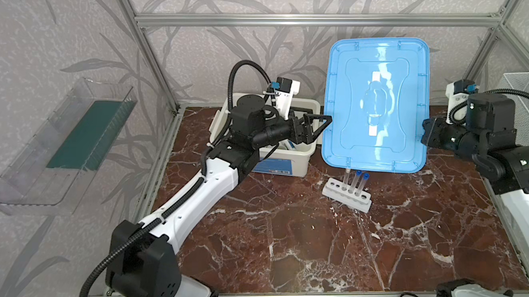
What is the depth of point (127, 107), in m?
0.760
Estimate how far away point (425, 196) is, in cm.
98.6
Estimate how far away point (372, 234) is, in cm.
89.5
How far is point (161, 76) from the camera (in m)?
1.136
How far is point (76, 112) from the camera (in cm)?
75.4
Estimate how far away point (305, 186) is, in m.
1.007
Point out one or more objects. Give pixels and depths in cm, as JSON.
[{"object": "white test tube rack", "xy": [360, 199], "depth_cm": 92.4}]
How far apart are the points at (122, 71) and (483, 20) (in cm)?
119.1
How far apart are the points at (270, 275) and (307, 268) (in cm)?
10.5
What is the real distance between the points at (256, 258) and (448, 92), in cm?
67.3
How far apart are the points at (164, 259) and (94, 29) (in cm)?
72.2
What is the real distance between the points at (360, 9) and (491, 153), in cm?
67.6
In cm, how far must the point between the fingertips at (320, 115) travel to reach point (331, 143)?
7.9
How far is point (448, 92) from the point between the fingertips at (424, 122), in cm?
10.7
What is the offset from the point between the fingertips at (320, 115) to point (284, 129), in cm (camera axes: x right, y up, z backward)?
-8.7, -3.4, 6.6
